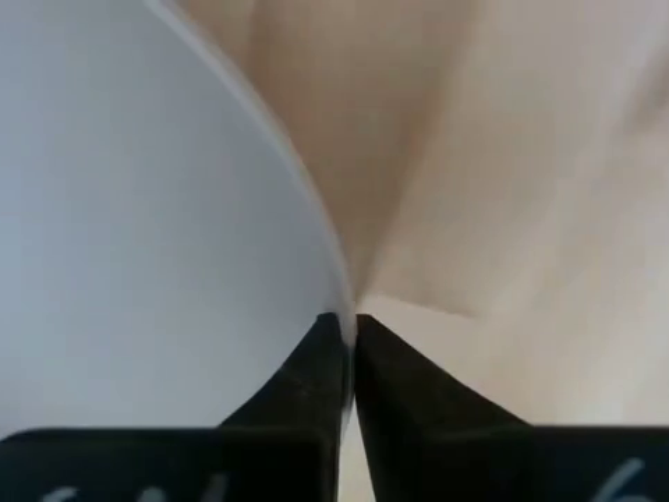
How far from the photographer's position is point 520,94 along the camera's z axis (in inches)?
3.91

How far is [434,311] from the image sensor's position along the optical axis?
12.7 centimetres

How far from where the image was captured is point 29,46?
9.5 cm

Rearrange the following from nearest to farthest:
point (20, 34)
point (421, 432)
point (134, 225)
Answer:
point (421, 432)
point (20, 34)
point (134, 225)

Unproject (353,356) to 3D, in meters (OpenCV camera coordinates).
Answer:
(0.004, 0.023, 0.100)

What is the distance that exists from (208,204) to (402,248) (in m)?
0.050

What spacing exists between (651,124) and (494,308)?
5.6cm

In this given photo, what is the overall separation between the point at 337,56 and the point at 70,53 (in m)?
0.058

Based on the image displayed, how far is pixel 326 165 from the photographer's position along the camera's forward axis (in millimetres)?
109

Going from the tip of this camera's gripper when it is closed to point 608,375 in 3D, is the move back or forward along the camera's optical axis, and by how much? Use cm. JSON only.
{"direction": "forward", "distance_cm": 2.6}

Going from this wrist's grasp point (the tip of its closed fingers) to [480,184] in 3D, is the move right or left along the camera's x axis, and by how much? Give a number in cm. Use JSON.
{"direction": "right", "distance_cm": 3.0}

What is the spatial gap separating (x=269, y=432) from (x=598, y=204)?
10.5 cm

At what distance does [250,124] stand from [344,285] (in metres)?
0.049

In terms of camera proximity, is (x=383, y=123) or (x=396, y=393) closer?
(x=396, y=393)

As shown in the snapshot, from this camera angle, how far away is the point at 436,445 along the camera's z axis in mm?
58

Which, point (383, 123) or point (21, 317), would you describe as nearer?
point (383, 123)

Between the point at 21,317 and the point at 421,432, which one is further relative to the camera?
the point at 21,317

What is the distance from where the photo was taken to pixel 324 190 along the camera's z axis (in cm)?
11.2

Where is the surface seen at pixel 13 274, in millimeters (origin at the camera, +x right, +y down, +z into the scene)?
(-94, 7, 126)

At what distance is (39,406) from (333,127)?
0.142 metres

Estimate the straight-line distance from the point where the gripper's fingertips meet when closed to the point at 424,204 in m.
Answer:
0.035

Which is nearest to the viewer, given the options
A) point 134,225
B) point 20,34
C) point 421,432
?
point 421,432

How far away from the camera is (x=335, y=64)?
98 mm

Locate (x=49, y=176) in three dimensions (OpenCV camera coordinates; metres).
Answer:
(-0.072, -0.019, 0.110)

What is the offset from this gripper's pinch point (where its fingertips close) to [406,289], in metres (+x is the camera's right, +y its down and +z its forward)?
(0.015, -0.009, 0.014)

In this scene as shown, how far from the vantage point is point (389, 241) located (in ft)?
0.383

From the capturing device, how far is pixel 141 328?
5.18 inches
